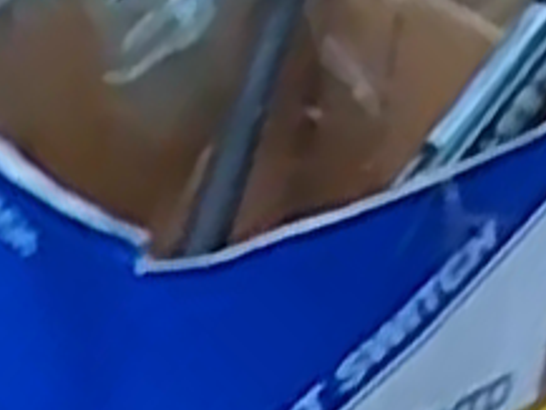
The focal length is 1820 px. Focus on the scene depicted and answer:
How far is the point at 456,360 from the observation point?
0.357 metres

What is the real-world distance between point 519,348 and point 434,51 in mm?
66

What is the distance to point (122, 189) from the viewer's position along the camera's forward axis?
383mm

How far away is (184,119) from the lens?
15.24 inches

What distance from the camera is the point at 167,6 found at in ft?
1.243

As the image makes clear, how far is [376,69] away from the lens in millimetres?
396

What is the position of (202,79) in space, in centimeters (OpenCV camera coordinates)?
(-1.5, -2.6, 38.7)

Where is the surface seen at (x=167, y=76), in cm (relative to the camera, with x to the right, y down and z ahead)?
(-2.2, -2.7, 38.2)

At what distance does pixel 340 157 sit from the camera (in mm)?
412

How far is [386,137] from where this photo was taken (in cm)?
40.1

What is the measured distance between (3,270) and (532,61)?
0.366 feet

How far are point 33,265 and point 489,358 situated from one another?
10.8 centimetres

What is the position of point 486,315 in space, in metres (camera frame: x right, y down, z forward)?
(0.042, 0.022, 0.361)

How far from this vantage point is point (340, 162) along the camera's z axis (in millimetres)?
413

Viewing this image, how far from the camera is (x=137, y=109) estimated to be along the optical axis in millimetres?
380

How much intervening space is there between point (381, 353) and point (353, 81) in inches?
3.47
